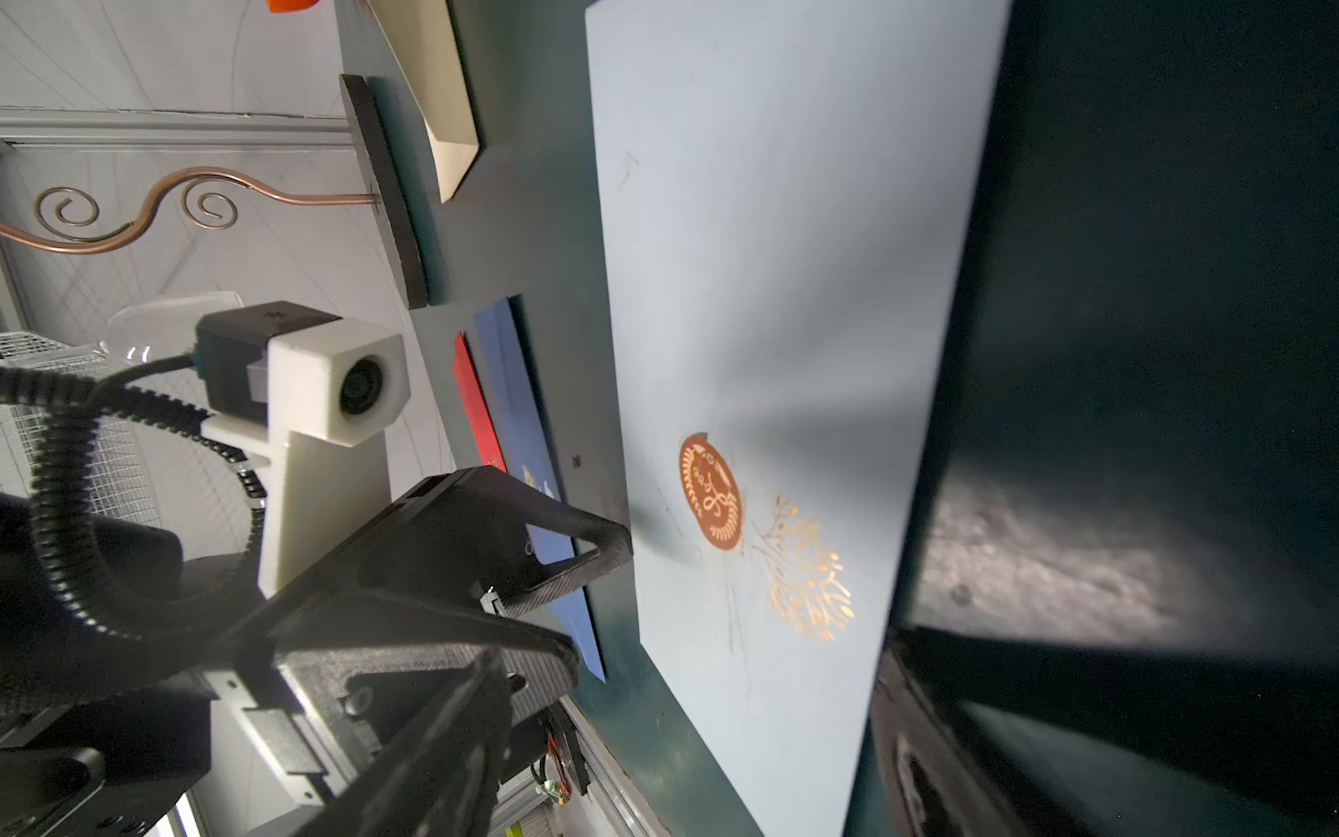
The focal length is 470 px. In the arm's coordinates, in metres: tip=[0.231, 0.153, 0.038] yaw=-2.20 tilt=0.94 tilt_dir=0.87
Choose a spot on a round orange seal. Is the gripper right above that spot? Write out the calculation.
Round orange seal: at (704, 472)
Where the gripper would land: (796, 602)
Offset right in the image ≈ -0.035 m
Offset up in the image ≈ 0.016 m
Image right, in the arm's axes = (cos(yaw), sin(yaw)) = (cos(-2.20), sin(-2.20)) = (-0.589, -0.808)
Image up, in the arm's axes = (-sin(yaw), cos(yaw)) = (0.808, -0.589)
Move = offset right × image right + offset up × image up = -0.035 × (-0.589, -0.808) + 0.016 × (0.808, -0.589) = (0.034, 0.019) m
Goal = tip + move = (0.231, 0.153) + (0.034, 0.019) = (0.265, 0.172) m
Distance to move = √(0.034² + 0.019²) = 0.039 m
Lined up (within 0.02 m)? 0.039 ≥ 0.02, so no
